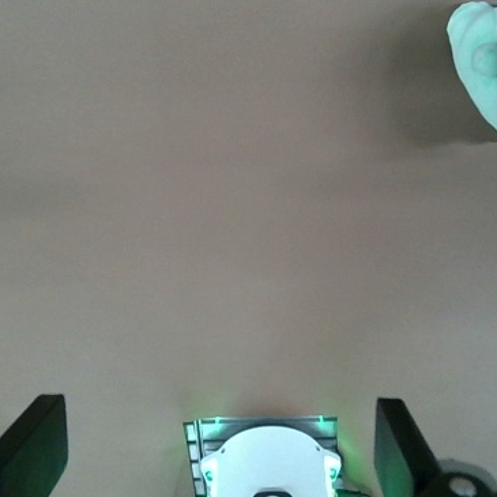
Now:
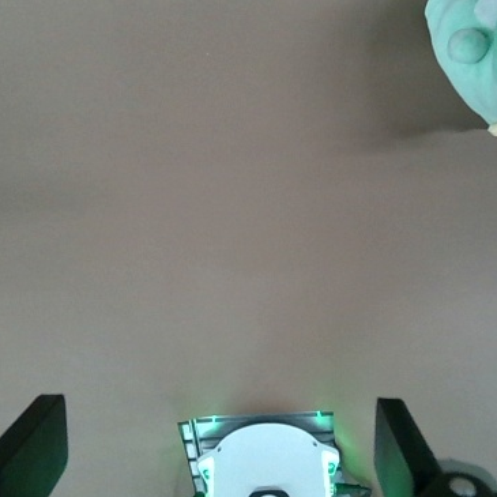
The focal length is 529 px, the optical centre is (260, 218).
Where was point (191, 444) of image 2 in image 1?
[194, 445]
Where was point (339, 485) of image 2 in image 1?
[340, 491]
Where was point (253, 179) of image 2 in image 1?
[274, 181]
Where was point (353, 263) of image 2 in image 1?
[365, 268]
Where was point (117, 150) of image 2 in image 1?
[144, 148]
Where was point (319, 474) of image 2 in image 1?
[321, 478]
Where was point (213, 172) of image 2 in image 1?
[235, 173]
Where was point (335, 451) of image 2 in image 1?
[337, 457]
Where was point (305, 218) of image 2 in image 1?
[321, 222]
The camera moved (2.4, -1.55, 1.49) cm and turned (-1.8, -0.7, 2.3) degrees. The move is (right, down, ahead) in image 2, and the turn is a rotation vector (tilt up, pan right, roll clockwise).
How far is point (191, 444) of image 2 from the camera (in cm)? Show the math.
In image 1: (194, 445)
Lens distortion: small
Without the rotation = (194, 445) rotated by (1.8, 0.7, -2.3) degrees = (210, 428)
Shift in x = 210 - 191 = 19 px
Pixels from centre = 210 - 260 = -50 px
Depth = (focal length * move right - pixels from centre * move ahead) / shift = (529 * 2.4 - (-50) * 1.49) / 19 = (1269.6 - (-74.5)) / 19 = 1344.1 / 19 = 70.7 cm
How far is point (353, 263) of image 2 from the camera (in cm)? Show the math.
In image 1: (365, 268)
Lens distortion: small
Without the rotation = (365, 268) rotated by (1.8, 0.7, -2.3) degrees = (373, 247)
Shift in x = 373 - 353 = 20 px
Pixels from centre = 373 - 260 = 113 px
Depth = (focal length * move right - pixels from centre * move ahead) / shift = (529 * 2.4 - 113 * 1.49) / 20 = (1269.6 - 168.37) / 20 = 1101.23 / 20 = 55.1 cm
